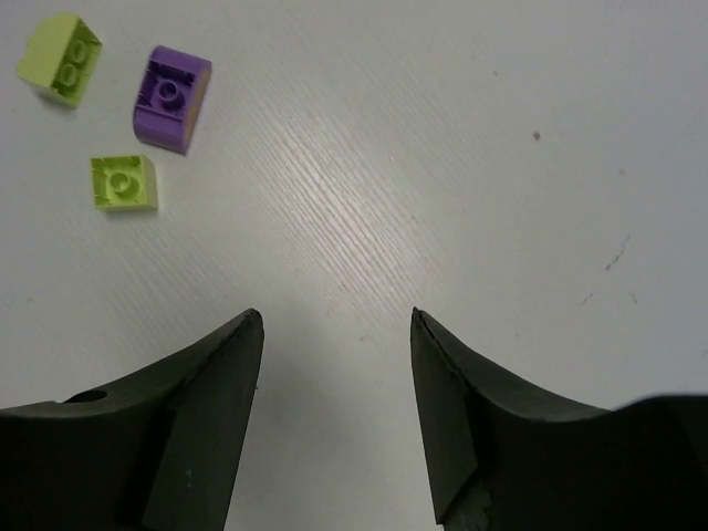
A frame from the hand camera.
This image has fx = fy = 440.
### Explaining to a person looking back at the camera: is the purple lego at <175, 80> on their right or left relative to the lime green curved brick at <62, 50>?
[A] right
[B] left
B

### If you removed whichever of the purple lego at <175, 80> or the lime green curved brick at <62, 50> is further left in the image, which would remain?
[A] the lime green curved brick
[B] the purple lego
B

